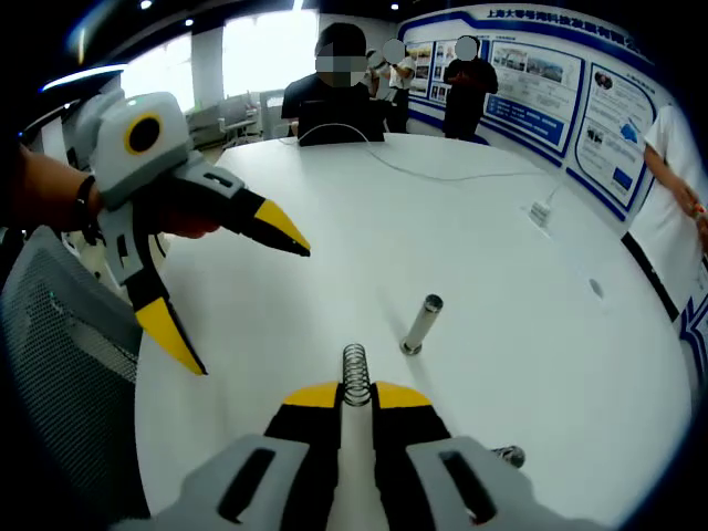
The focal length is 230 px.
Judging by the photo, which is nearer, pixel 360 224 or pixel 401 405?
pixel 401 405

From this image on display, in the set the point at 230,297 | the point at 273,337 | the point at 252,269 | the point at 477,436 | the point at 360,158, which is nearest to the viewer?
the point at 477,436

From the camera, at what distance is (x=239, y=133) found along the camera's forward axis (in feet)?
9.646

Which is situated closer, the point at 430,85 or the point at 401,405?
the point at 401,405

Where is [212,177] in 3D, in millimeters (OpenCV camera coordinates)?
(-108, -71, 139)

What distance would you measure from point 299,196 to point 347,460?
31.8 centimetres

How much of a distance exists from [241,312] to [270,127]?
1219 mm

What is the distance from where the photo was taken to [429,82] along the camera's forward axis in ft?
8.403

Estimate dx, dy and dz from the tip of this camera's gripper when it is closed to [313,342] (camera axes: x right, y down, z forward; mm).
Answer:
(-37, -9, 43)

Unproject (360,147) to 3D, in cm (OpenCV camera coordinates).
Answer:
(0.5, -29.9, 50.2)

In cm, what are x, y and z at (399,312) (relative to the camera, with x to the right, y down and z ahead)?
(3.5, 3.3, 19.1)

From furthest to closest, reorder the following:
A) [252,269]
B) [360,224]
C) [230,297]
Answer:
[360,224]
[252,269]
[230,297]

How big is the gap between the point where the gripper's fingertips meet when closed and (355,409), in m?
0.031

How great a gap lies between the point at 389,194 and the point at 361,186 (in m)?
0.048

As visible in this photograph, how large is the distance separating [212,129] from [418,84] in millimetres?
3554

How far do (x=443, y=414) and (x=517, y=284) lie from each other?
0.174 meters

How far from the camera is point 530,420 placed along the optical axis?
0.391 feet

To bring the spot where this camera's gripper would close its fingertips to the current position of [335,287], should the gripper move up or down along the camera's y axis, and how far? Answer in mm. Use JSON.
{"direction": "up", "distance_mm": 49}

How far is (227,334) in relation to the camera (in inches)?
6.46

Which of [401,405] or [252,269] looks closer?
[401,405]

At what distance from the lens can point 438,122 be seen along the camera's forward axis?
2774mm

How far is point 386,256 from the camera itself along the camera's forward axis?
9.40 inches

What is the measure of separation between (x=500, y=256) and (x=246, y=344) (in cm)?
29.3

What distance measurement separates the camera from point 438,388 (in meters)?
0.146

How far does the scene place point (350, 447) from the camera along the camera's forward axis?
11.6 centimetres

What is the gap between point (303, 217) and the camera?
280 mm

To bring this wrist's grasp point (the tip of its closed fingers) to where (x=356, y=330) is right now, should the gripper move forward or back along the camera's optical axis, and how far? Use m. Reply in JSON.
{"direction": "forward", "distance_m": 0.052}
